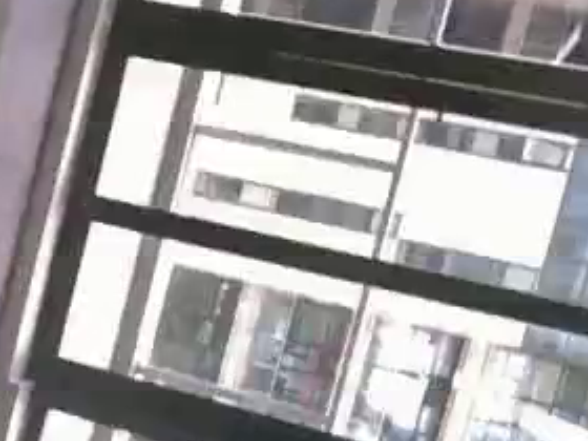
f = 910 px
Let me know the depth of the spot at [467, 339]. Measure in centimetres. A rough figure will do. 273 centimetres
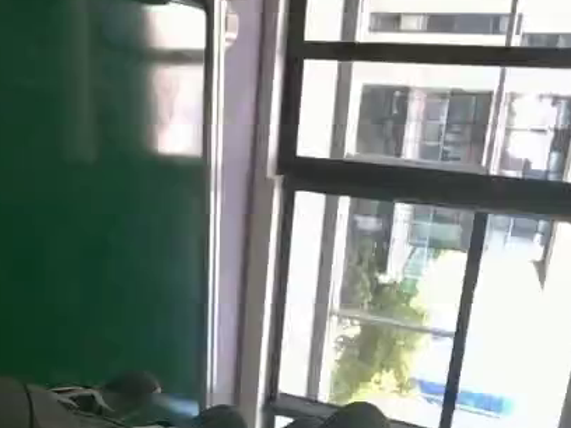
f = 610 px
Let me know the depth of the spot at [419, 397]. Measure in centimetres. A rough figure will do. 291 centimetres
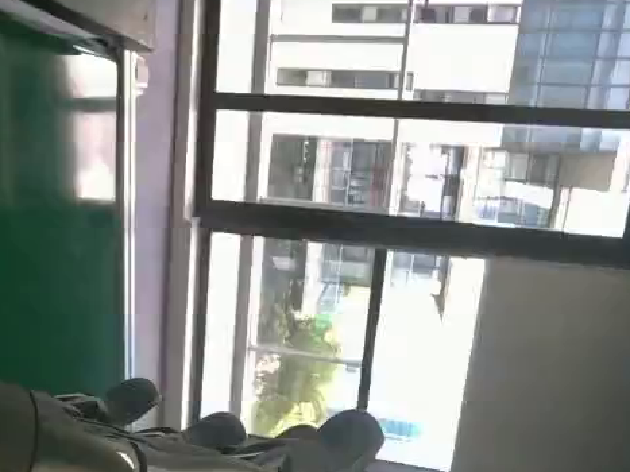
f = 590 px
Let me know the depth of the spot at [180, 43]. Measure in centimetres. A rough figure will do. 285 centimetres
